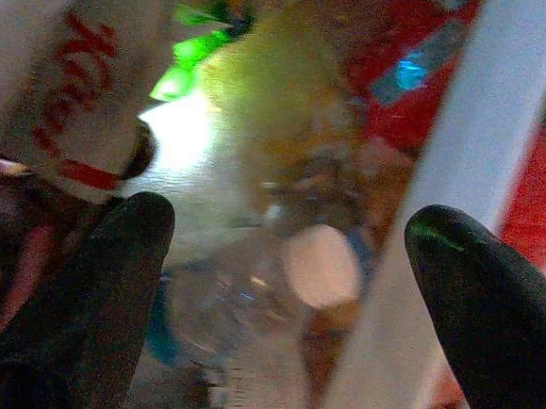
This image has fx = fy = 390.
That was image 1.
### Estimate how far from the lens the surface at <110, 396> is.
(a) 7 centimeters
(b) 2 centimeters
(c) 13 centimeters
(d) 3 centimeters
(a) 7 centimeters

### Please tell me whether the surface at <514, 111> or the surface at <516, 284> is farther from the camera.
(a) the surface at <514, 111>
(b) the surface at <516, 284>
(a) the surface at <514, 111>

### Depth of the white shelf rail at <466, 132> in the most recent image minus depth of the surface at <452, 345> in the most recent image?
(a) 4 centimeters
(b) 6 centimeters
(b) 6 centimeters

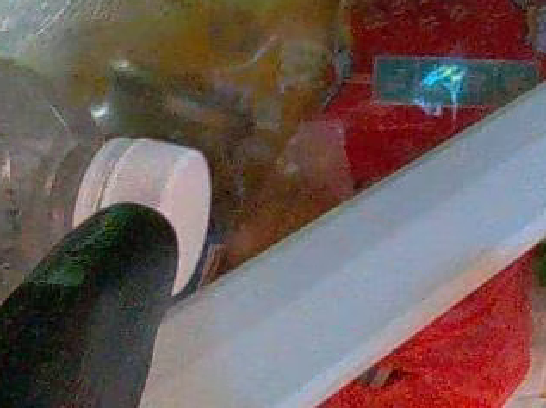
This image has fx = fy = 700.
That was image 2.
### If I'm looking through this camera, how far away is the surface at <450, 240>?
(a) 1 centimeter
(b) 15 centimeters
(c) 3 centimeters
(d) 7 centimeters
(b) 15 centimeters

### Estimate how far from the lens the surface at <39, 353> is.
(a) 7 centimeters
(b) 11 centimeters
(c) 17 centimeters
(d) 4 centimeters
(a) 7 centimeters

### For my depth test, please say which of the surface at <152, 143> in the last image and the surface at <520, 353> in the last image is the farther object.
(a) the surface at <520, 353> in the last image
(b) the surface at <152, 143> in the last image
(a) the surface at <520, 353> in the last image

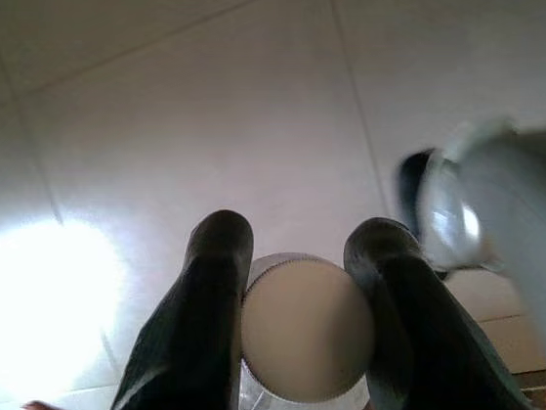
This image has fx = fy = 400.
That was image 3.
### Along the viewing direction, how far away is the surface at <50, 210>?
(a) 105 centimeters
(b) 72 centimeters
(b) 72 centimeters

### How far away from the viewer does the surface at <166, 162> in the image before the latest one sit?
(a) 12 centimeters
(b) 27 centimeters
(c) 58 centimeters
(a) 12 centimeters

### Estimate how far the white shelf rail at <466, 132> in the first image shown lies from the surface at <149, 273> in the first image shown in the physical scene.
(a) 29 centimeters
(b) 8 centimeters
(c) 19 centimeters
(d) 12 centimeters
(d) 12 centimeters

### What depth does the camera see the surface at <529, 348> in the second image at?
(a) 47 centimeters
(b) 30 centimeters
(b) 30 centimeters

